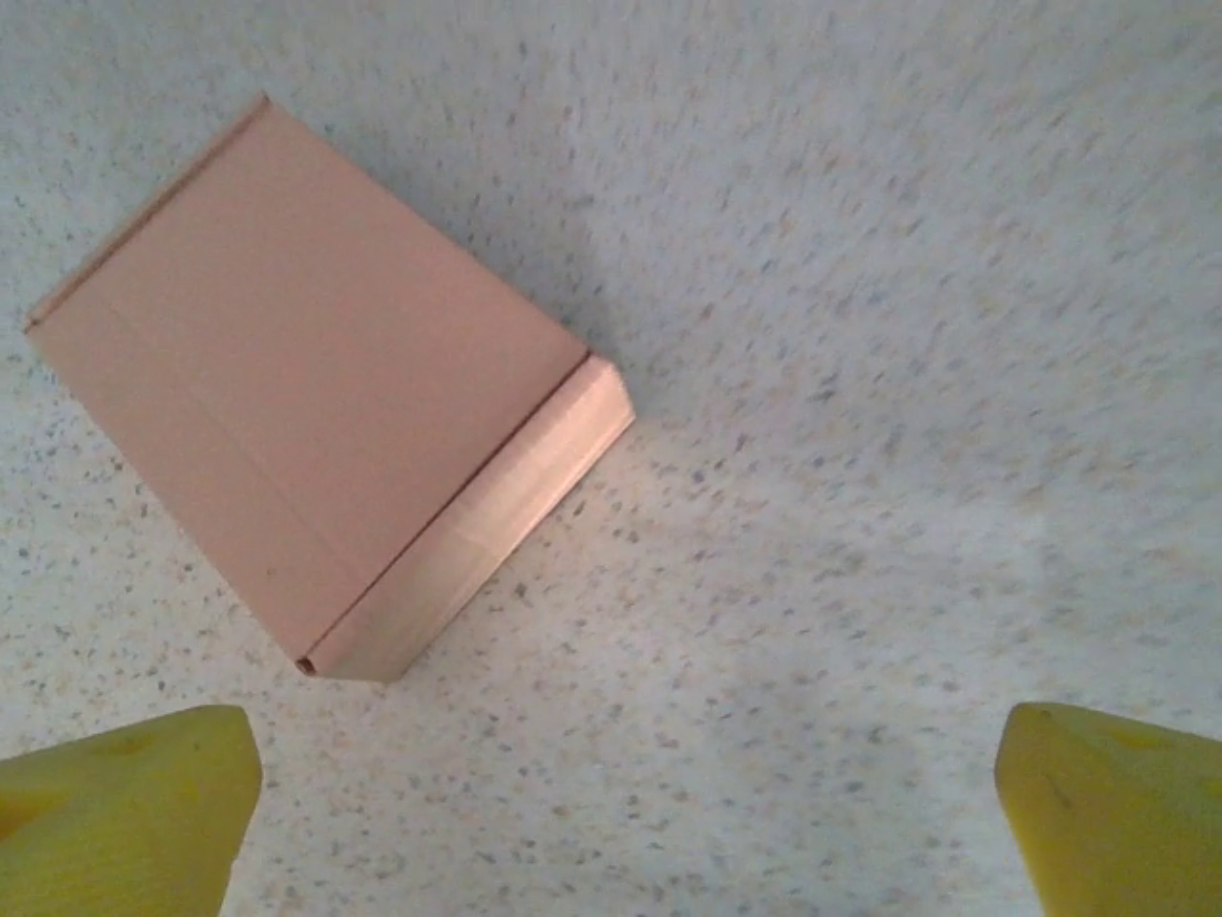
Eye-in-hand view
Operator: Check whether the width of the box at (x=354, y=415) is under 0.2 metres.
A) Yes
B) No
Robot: A) Yes
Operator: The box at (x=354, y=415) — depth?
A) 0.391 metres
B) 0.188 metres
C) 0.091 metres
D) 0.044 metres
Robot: B) 0.188 metres
